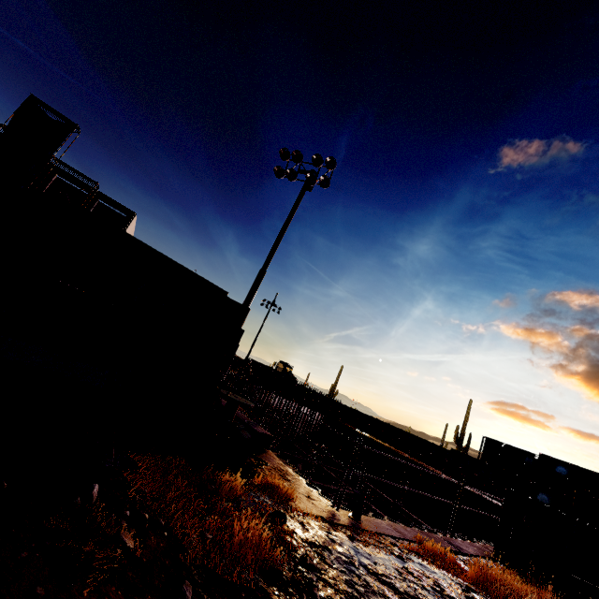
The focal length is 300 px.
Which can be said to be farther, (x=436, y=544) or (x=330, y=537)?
(x=436, y=544)

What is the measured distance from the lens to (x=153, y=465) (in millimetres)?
4055

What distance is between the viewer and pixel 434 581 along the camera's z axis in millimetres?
4586

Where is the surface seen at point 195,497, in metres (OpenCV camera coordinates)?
(-1.30, 2.47, 3.74)

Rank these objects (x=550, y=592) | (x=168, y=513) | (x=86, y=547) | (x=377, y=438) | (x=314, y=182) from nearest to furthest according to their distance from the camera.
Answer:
1. (x=86, y=547)
2. (x=168, y=513)
3. (x=550, y=592)
4. (x=314, y=182)
5. (x=377, y=438)

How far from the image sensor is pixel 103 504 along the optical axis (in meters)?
2.83

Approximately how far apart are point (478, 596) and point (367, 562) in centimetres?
198

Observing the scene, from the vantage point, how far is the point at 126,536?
2623 mm

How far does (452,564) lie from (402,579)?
6.49 feet

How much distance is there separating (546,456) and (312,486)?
29.9 meters

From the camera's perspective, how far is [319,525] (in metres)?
4.78

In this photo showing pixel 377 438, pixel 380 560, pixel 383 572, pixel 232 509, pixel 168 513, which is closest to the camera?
pixel 168 513

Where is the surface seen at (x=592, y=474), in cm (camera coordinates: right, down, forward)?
(2279, 1356, 2327)

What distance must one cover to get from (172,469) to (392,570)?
3.54 meters

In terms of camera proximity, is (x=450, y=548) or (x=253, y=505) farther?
(x=450, y=548)

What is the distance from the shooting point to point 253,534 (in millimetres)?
3281

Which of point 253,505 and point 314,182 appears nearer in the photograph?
point 253,505

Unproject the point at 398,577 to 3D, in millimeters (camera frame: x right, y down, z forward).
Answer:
(1406, 3952, 4266)

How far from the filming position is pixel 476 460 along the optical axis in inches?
1084

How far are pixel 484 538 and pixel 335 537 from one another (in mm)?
26711

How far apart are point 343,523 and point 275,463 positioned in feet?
7.38

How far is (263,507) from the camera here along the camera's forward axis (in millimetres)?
4309

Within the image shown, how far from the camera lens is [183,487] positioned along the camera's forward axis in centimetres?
383
